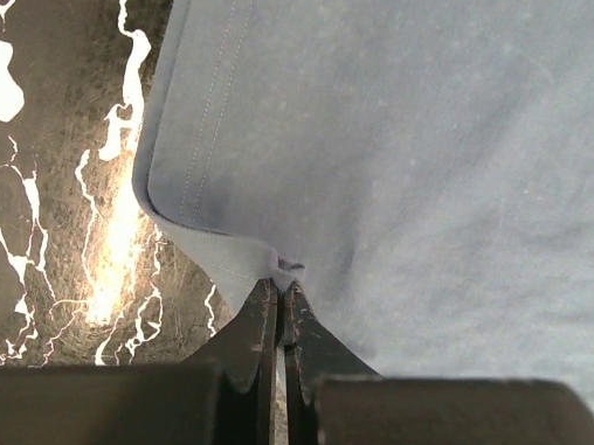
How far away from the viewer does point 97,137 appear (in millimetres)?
184

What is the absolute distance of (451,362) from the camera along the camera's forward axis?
0.218 m

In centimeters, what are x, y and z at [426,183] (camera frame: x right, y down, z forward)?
(5.6, -1.7, 19.8)

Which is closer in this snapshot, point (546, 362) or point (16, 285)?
point (16, 285)

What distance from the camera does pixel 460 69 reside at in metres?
0.189

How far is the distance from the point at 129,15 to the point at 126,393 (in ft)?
0.580

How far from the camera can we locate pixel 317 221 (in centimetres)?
19.8

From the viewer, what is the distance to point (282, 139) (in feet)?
0.620

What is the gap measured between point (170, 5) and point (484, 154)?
0.142 metres

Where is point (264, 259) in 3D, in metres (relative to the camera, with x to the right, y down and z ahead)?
(-0.012, 0.014, 0.172)

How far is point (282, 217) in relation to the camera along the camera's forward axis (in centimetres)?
19.6

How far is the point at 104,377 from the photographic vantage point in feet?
0.112

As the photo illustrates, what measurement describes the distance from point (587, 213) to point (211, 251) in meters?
0.169

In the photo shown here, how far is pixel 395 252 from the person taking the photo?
20.3 centimetres

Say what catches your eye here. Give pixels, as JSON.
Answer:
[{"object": "cloth", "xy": [284, 270]}]

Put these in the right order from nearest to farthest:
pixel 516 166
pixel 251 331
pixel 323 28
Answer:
pixel 251 331 < pixel 323 28 < pixel 516 166

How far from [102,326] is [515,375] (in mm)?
198

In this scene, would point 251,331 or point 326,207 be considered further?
point 326,207
